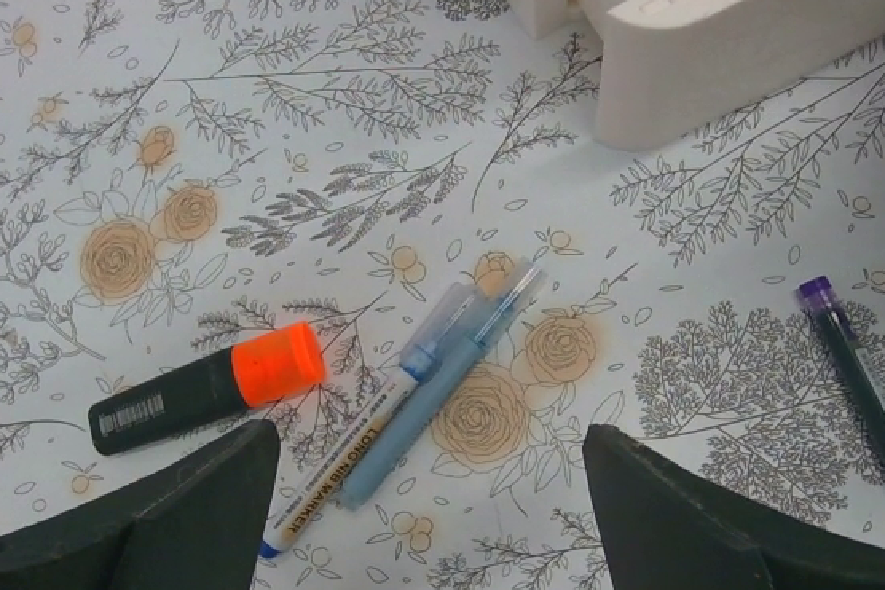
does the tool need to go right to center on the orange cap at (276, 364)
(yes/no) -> No.
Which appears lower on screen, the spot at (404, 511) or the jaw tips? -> In the 2D image, the spot at (404, 511) appears lower than the jaw tips.
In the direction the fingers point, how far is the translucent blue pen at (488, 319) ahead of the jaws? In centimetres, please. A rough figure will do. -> 8 cm forward.
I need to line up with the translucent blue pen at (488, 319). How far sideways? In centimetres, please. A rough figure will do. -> About 2 cm right.
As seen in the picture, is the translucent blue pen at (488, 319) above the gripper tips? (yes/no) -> Yes.
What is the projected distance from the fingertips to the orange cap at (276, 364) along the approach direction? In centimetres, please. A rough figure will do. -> It's 8 cm.
